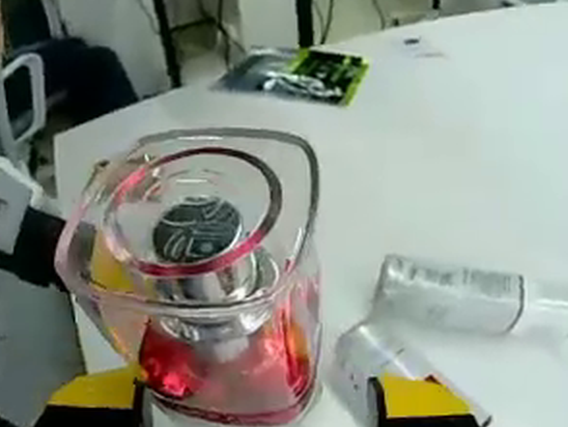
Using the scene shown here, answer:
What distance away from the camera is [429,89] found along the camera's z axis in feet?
1.325

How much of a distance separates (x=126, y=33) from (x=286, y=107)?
1.390m

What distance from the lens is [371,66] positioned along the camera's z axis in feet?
1.466

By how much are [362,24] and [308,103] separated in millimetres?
2345

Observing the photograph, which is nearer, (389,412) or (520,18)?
(389,412)

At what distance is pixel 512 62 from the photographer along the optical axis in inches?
17.84

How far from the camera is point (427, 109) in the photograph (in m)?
0.375

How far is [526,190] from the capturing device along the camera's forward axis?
0.286 m

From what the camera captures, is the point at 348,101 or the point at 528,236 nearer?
the point at 528,236

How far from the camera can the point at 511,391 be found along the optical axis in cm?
17.8

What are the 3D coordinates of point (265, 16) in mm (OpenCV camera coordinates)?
(-76, -925, 1770)

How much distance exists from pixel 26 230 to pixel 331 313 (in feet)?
0.550

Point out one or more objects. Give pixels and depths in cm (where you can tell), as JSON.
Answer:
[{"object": "clear bottle", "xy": [198, 281]}, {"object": "small silver tube", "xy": [470, 296], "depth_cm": 19.1}]

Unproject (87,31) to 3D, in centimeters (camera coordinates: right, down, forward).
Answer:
(-78.1, -72.5, 139.1)

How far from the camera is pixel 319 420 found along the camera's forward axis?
181 millimetres

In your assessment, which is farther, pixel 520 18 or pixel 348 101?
pixel 520 18

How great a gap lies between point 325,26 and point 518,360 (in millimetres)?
2555

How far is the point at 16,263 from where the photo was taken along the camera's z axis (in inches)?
3.97
